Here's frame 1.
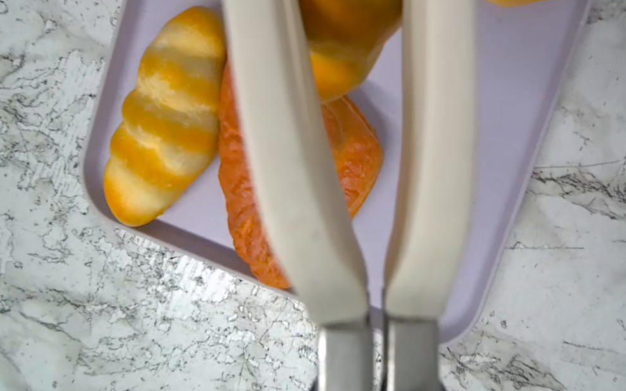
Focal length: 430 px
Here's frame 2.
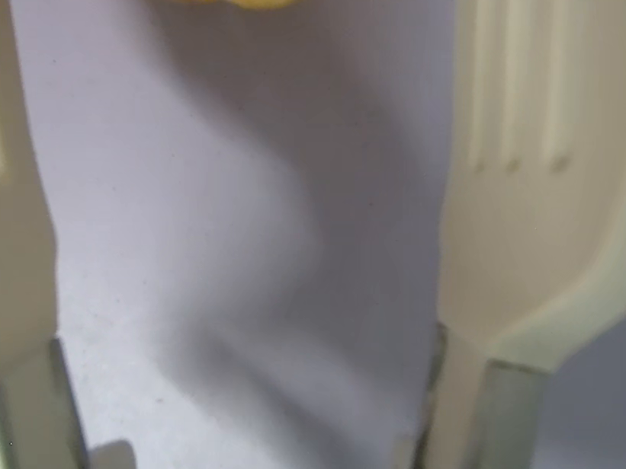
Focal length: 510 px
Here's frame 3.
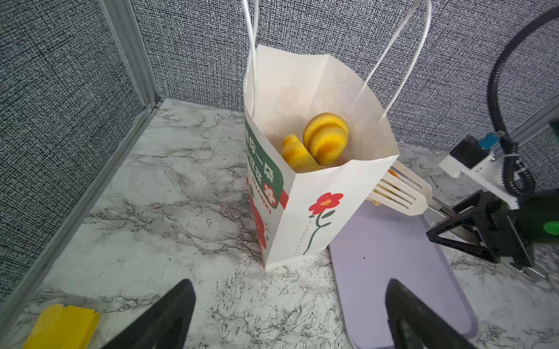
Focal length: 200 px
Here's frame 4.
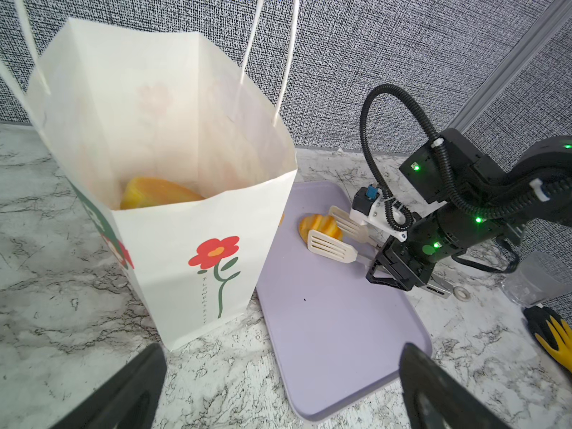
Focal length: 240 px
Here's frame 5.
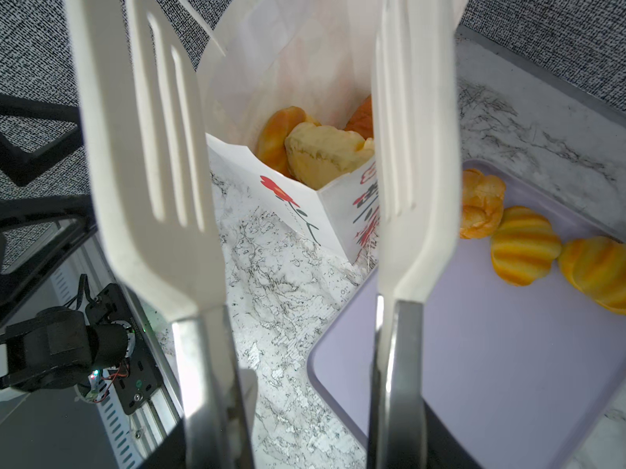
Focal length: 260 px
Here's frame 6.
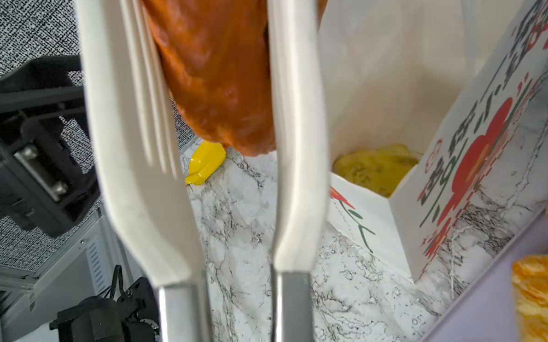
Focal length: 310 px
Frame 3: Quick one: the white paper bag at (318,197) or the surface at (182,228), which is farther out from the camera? the surface at (182,228)
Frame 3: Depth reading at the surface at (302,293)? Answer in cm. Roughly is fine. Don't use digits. thirty-four centimetres
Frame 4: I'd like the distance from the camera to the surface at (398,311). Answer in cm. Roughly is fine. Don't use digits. forty-three centimetres
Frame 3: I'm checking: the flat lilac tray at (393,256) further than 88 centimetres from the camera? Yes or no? no
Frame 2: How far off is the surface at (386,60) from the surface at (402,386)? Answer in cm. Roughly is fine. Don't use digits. six centimetres
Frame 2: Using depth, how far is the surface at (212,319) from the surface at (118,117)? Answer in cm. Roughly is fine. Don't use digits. four centimetres
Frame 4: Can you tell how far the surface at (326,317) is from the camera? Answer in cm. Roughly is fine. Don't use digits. thirty-eight centimetres
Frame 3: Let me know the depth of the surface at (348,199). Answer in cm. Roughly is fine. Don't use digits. twenty-one centimetres
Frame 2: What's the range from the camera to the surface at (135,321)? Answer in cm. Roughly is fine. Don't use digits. eleven centimetres
